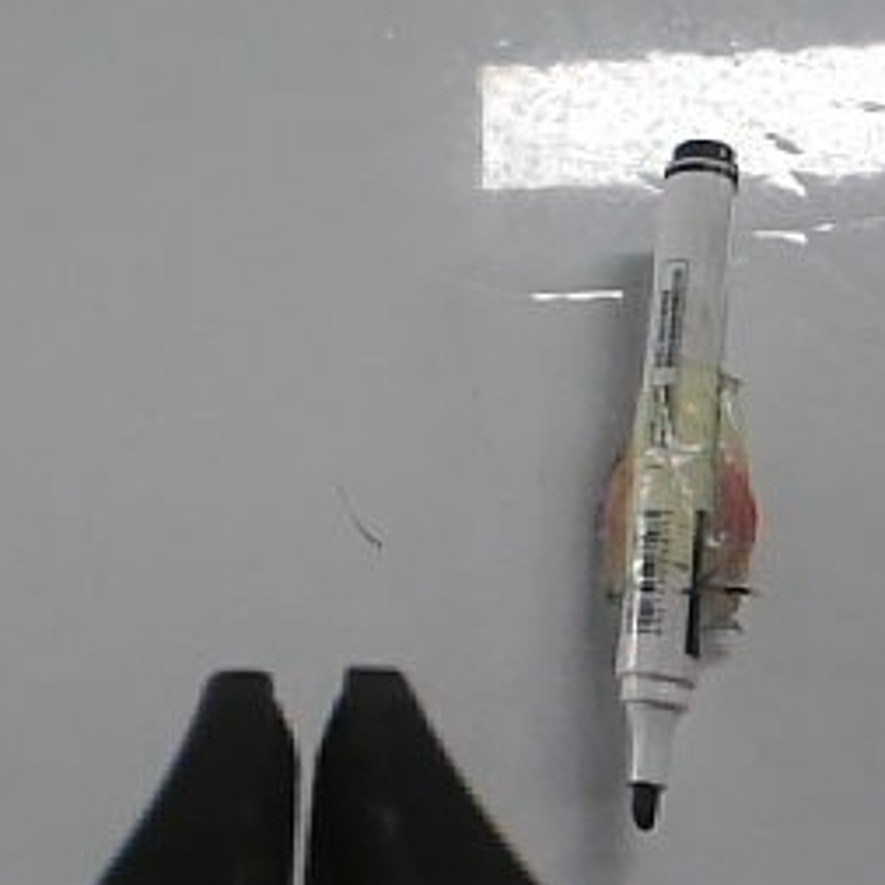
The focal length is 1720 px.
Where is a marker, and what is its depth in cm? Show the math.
Location: (680, 390)
Endpoints: (648, 828), (695, 140)
Size in pixels = sqrt((695 - 648)^2 + (828 - 140)^2) = 690 px
True size: about 13.7 cm
Distance from the camera = focal length * true size / size in pixels = 1720 * 13.7 / 690 = 34.2 cm
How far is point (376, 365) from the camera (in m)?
0.365
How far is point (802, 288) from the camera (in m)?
0.374
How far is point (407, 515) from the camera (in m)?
0.350
